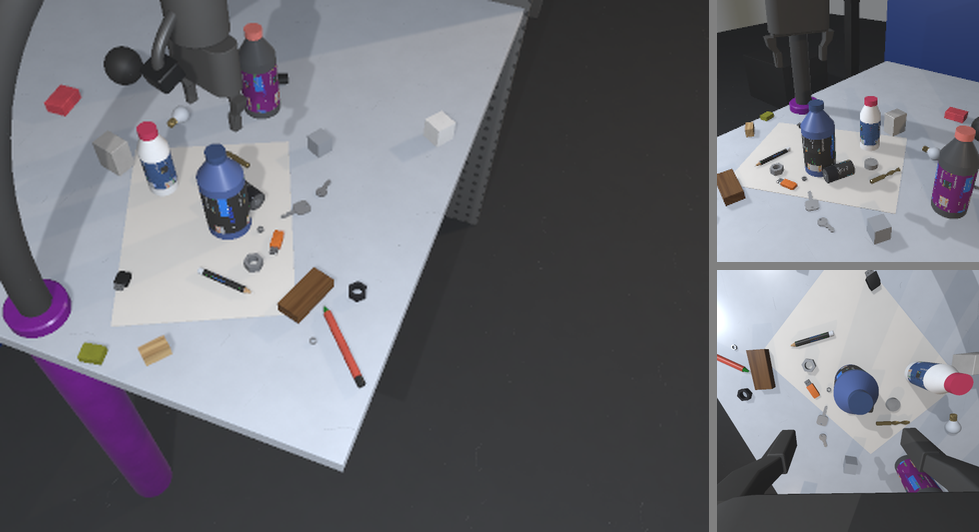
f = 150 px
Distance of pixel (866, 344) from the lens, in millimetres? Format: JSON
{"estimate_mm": 317}

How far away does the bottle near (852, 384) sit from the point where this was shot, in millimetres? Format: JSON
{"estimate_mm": 207}

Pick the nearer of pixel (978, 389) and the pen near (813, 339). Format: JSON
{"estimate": "pen near (813, 339)"}

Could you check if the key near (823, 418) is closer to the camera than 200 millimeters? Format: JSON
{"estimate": false}

